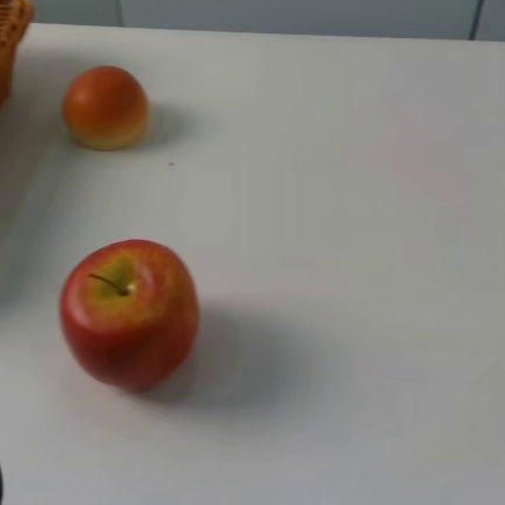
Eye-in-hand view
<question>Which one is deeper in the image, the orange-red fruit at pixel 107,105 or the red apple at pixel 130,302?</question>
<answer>The orange-red fruit is more distant.</answer>
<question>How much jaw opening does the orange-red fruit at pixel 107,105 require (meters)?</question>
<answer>That'd be about 0.063 m.</answer>
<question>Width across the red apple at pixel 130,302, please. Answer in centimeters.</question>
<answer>My estimate is 7.4 cm.</answer>
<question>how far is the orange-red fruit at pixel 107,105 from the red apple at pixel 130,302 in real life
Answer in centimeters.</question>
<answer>roughly 21.2 cm</answer>
